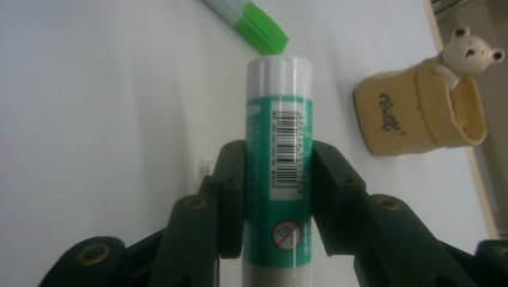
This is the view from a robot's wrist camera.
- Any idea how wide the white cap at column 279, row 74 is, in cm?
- About 1.2 cm
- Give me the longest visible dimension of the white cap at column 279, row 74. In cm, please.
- About 2.0 cm
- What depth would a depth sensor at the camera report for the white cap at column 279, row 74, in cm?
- About 7.8 cm
